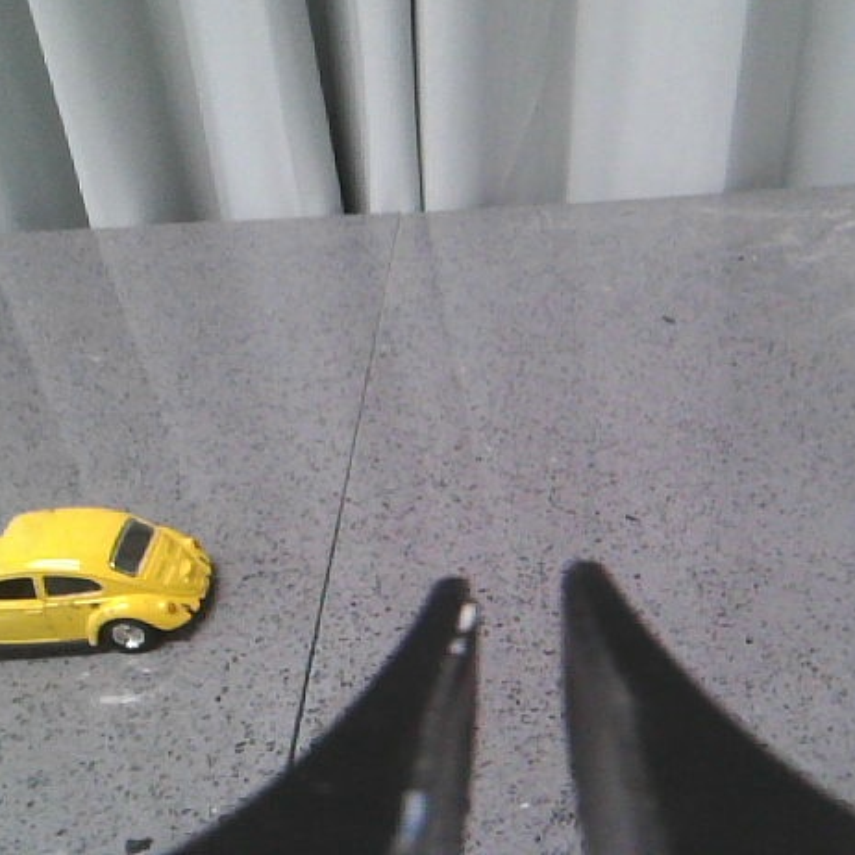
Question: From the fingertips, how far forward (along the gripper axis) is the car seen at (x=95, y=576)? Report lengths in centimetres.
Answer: 17.7 centimetres

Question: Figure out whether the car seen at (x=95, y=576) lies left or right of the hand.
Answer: Left

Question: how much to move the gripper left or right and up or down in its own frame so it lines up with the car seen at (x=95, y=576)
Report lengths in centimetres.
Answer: Left 14.9 centimetres, down 10.2 centimetres

